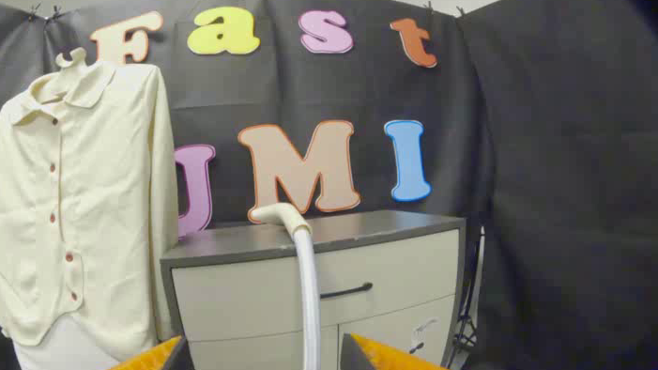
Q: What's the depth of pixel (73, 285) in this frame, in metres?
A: 0.337 metres.
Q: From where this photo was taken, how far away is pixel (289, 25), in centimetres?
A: 91.9 centimetres.
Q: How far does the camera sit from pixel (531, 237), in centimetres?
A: 100.2 centimetres.
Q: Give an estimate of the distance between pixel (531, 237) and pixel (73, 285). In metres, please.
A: 1.383 metres.
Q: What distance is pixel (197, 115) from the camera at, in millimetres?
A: 808 millimetres.
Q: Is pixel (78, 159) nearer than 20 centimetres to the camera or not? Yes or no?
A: No.
